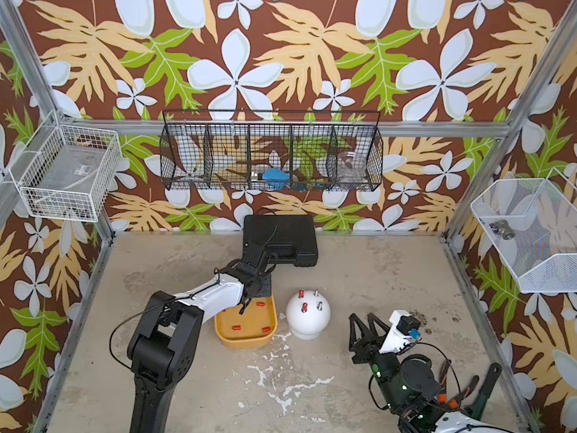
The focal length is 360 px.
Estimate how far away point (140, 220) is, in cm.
123.7
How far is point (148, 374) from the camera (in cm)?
59.3
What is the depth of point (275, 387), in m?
0.895
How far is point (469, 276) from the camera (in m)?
1.175
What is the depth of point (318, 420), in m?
0.850
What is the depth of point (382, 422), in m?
0.848
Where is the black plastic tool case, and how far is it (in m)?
(265, 238), 1.158 m
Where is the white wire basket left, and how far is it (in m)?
(77, 181), 0.834 m
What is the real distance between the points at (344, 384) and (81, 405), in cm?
65.0
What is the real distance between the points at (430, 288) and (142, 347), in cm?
88.0
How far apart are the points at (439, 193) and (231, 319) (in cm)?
77.0
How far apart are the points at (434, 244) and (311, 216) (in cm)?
43.2
